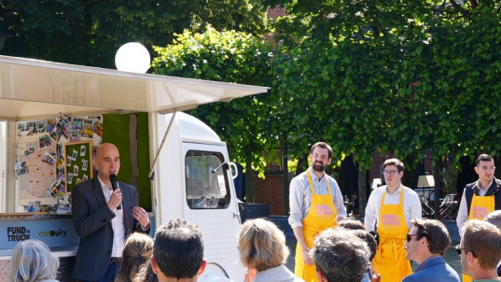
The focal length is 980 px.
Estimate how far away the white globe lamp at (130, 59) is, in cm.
904.7
